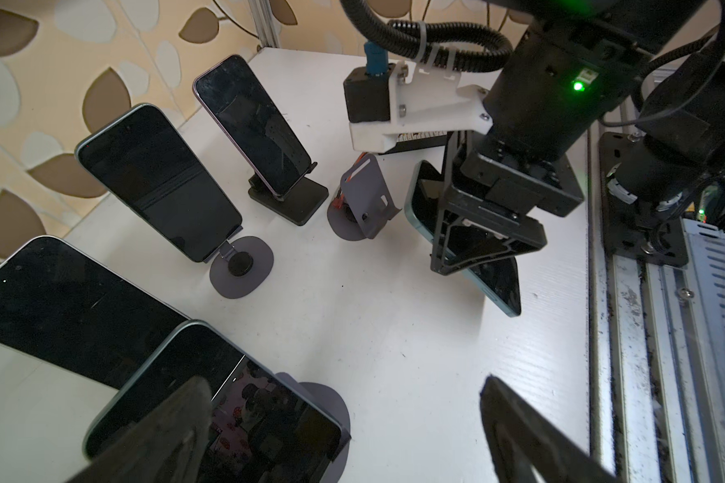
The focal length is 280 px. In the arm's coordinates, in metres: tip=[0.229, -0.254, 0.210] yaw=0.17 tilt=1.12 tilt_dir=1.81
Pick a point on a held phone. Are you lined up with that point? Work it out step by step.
Held phone: at (499, 285)
Where the gripper would land if it went straight down: (374, 434)
Gap right in the picture ~ 0.115 m
Gap up in the picture ~ 0.092 m
Picture right, in the arm's axes = (cos(yaw), sin(yaw)) = (cos(0.17), sin(0.17)) = (0.986, 0.169)
Picture up, in the arm's axes = (-sin(yaw), cos(yaw)) = (-0.169, 0.986)
Move = gap right * picture right + gap up * picture up = 0.115 * (0.986, 0.169) + 0.092 * (-0.169, 0.986) = (0.098, 0.110) m
Goal = tip + move = (0.229, -0.254) + (0.098, 0.110) = (0.327, -0.144) m
Length of the move = sqrt(0.098**2 + 0.110**2) = 0.147 m
Lined up (within 0.02 m)? 0.147 >= 0.02, so no
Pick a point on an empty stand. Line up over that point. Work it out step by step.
Empty stand: at (364, 194)
Where the gripper would land if it went straight down: (374, 434)
Gap right in the picture ~ 0.007 m, after correcting for the viewing angle (in raw pixels, the point is left of the landing spot)
Gap up in the picture ~ 0.216 m
Picture right, in the arm's axes = (cos(yaw), sin(yaw)) = (cos(0.17), sin(0.17)) = (0.986, 0.169)
Picture up, in the arm's axes = (-sin(yaw), cos(yaw)) = (-0.169, 0.986)
Move = gap right * picture right + gap up * picture up = 0.007 * (0.986, 0.169) + 0.216 * (-0.169, 0.986) = (-0.030, 0.214) m
Goal = tip + move = (0.229, -0.254) + (-0.030, 0.214) = (0.199, -0.040) m
Length of the move = sqrt((-0.030)**2 + 0.214**2) = 0.216 m
Lined up to begin with (within 0.02 m)? 0.216 >= 0.02, so no
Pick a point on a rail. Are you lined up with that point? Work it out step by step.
Rail: at (635, 289)
Where the gripper would land if it went straight down: (374, 434)
Gap right in the picture ~ 0.283 m
Gap up in the picture ~ 0.115 m
Picture right, in the arm's axes = (cos(yaw), sin(yaw)) = (cos(0.17), sin(0.17)) = (0.986, 0.169)
Picture up, in the arm's axes = (-sin(yaw), cos(yaw)) = (-0.169, 0.986)
Move = gap right * picture right + gap up * picture up = 0.283 * (0.986, 0.169) + 0.115 * (-0.169, 0.986) = (0.260, 0.161) m
Goal = tip + move = (0.229, -0.254) + (0.260, 0.161) = (0.489, -0.093) m
Length of the move = sqrt(0.260**2 + 0.161**2) = 0.306 m
Lined up (within 0.02 m)? 0.306 >= 0.02, so no
